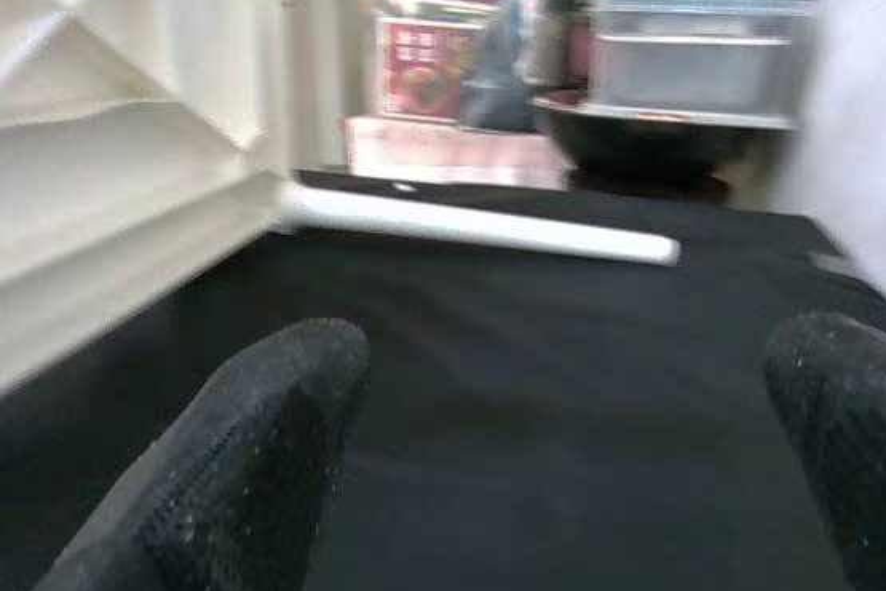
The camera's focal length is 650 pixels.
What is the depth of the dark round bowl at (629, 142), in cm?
89.4
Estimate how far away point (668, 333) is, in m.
0.43
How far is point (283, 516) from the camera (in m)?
0.07
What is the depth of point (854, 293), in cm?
52.6
